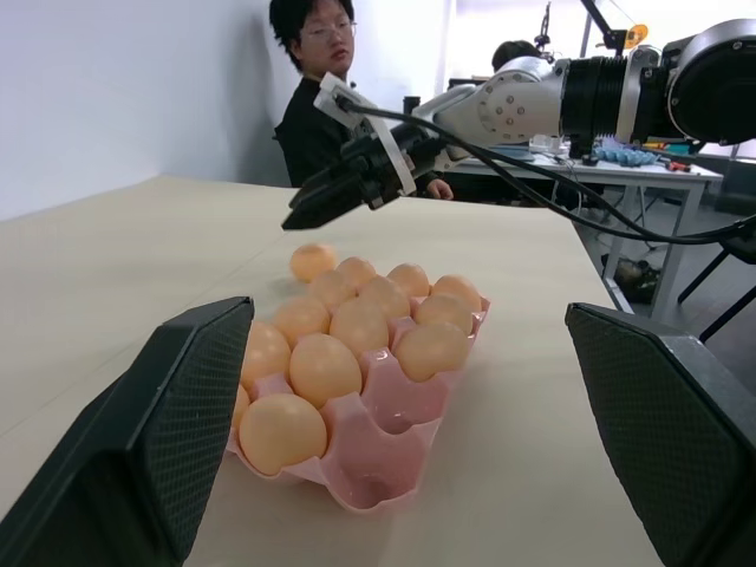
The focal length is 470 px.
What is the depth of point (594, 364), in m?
0.092
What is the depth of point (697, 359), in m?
0.069
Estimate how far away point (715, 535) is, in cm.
6.1
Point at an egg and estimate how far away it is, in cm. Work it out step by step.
Position in the image: (281, 430)
Edges: (241, 446), (320, 416)
Size in the image = sqrt((320 - 241)^2 + (446 - 416)^2) = 85 px
Real size ≈ 3.6 cm
Distance = focal length * real size / size in the image = 470 * 3.6 / 85 = 19.9 cm
